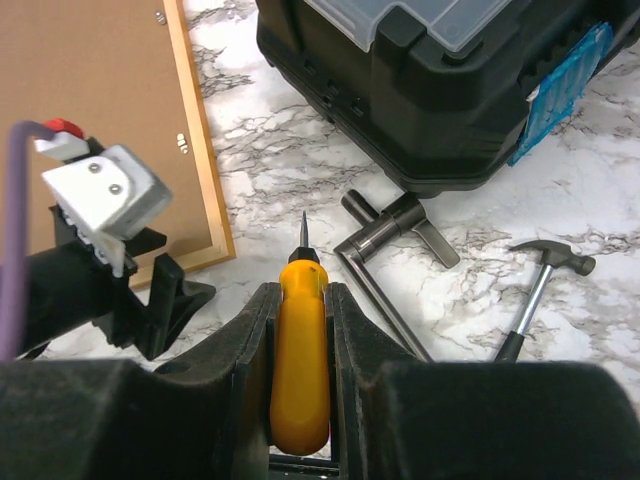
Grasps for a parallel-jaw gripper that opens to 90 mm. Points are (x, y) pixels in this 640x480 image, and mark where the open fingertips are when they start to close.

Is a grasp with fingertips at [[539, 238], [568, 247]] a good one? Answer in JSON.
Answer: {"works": false, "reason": "too_narrow"}

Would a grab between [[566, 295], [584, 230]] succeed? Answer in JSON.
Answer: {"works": true}

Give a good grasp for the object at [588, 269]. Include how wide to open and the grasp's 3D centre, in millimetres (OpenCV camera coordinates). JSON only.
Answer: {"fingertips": [[511, 295], [551, 305]], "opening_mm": 33, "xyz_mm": [182, 51, 341]}

